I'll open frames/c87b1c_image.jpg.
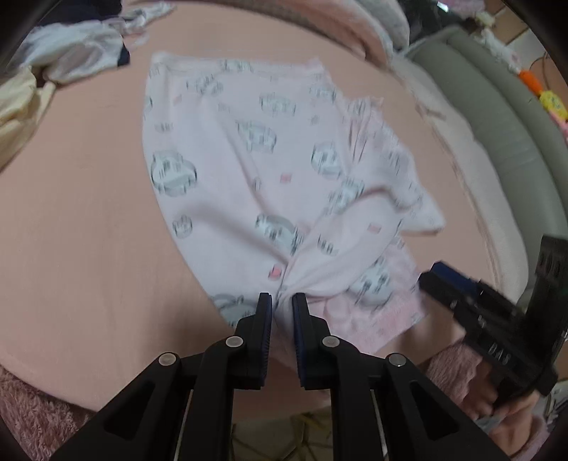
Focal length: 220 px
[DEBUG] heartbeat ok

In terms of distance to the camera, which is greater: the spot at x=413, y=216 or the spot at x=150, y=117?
spot at x=413, y=216
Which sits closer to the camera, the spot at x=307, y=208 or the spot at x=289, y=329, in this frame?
spot at x=289, y=329
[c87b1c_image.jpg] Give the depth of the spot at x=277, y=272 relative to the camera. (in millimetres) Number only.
156
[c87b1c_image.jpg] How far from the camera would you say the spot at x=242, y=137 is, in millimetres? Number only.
192
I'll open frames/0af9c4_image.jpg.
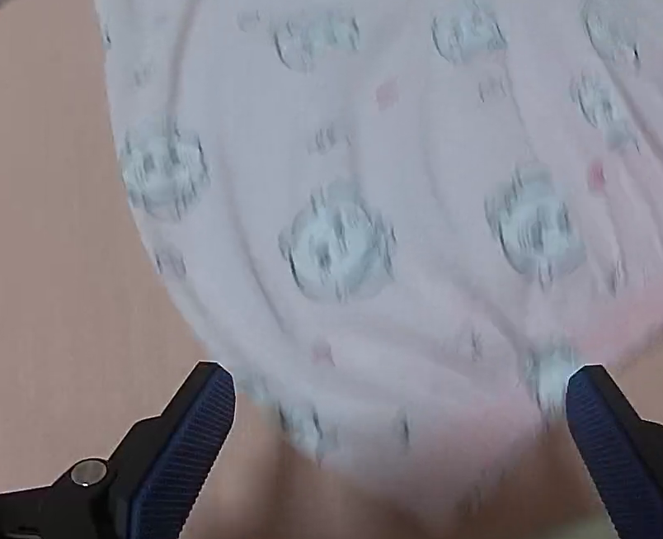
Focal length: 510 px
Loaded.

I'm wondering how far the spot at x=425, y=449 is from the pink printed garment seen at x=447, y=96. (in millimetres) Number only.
148
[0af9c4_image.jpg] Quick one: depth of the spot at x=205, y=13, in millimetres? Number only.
250
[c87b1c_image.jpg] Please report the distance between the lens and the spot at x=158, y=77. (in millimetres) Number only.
177
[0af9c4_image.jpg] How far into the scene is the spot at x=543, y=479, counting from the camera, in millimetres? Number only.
170
